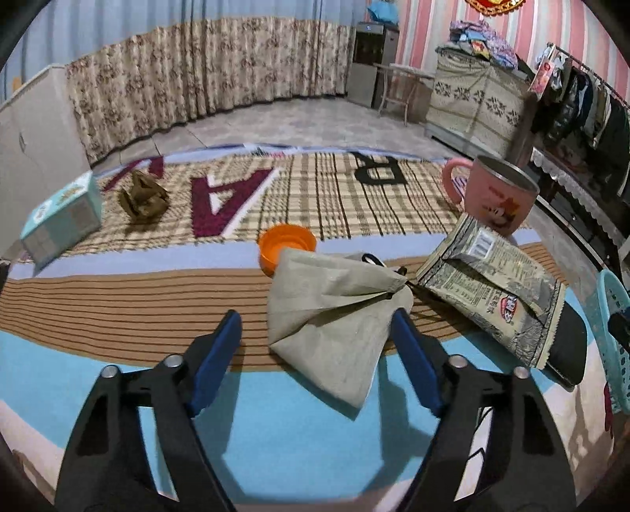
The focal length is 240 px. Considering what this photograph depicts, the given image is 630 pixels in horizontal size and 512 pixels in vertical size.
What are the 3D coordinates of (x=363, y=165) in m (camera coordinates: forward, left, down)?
(0.274, -0.057, -0.101)

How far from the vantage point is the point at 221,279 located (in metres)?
0.156

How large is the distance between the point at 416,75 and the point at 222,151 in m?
2.310

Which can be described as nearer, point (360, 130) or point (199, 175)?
point (199, 175)

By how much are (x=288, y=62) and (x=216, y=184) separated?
96.14 inches

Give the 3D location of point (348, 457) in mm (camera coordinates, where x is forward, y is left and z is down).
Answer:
(87, -17, 103)

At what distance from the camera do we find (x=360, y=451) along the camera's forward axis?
9.0 cm

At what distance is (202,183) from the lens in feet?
0.761

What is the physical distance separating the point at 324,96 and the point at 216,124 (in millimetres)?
1430

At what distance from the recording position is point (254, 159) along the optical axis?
26.8 centimetres

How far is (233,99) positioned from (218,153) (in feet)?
6.994

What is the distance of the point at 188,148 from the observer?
135.8cm

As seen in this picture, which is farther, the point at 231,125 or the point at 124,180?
the point at 231,125

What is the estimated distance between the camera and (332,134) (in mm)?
1572

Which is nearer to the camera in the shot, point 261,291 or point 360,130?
point 261,291

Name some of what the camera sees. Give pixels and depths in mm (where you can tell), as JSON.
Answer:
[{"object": "teal box", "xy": [63, 217]}, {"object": "patterned blanket", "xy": [118, 299], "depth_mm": 132}, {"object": "crumpled beige paper", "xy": [335, 311], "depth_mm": 125}, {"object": "orange cap", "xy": [286, 244]}, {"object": "printed snack packet", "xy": [496, 292], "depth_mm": 135}, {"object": "pink mug", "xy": [496, 197], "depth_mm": 171}]

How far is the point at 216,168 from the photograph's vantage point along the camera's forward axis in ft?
0.828

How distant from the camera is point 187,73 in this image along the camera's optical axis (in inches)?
54.02
